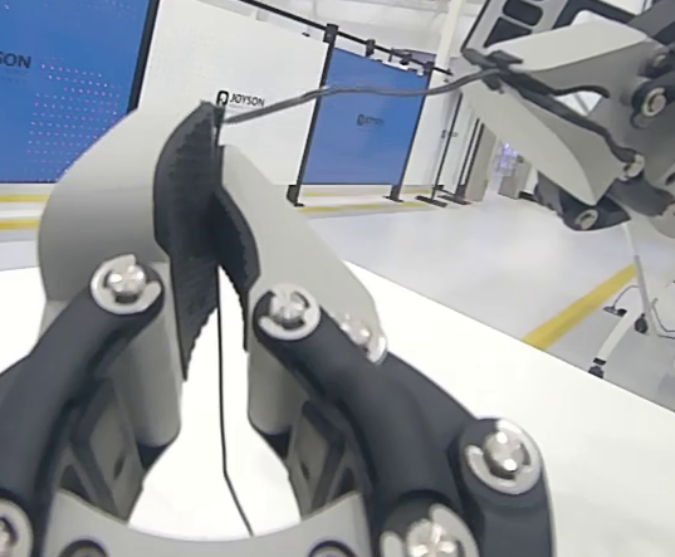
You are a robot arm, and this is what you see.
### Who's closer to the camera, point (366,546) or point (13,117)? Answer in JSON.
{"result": "point (366,546)"}

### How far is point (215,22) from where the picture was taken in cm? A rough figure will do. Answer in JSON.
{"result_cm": 300}

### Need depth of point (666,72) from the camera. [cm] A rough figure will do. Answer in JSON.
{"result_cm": 19}

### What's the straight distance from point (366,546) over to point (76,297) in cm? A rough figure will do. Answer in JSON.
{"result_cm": 5}

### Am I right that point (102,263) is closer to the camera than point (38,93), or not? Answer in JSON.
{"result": true}

